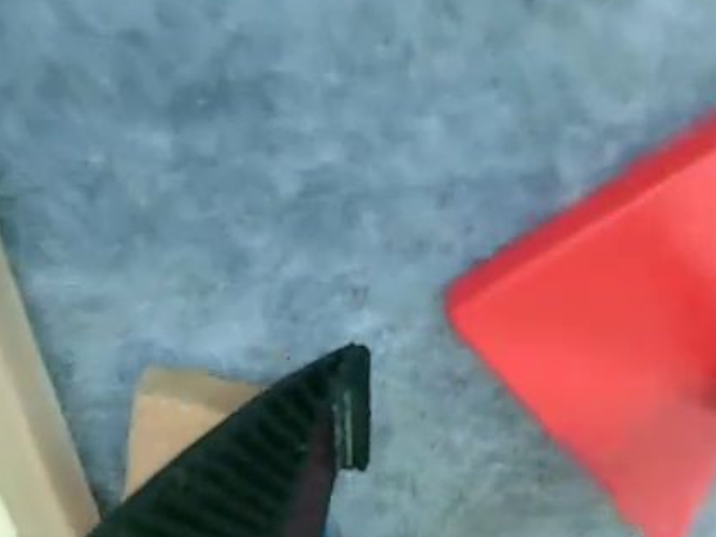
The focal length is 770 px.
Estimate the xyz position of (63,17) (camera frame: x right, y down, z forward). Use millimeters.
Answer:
(-38, -32, 101)

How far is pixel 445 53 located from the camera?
98 millimetres

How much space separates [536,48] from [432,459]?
0.07 m

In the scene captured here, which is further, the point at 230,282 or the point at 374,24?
the point at 230,282

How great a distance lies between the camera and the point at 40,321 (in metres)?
0.13

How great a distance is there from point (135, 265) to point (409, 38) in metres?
0.06

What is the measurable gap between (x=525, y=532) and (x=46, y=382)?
89 millimetres

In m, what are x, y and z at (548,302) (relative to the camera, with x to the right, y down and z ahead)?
(0.028, 0.005, 0.111)

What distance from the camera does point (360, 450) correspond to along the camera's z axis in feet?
0.37

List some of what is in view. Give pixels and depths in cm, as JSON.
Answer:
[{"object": "red triangle", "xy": [672, 328], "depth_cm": 11.2}]

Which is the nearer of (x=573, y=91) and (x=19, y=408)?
(x=573, y=91)

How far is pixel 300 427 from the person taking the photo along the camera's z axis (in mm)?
104

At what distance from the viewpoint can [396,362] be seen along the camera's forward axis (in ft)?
0.42

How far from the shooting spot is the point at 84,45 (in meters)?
0.10

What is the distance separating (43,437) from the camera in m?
0.13

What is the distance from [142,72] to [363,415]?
0.187 feet

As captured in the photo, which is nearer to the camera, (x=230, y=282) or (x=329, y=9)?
(x=329, y=9)

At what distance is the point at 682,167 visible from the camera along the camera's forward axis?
0.10 metres
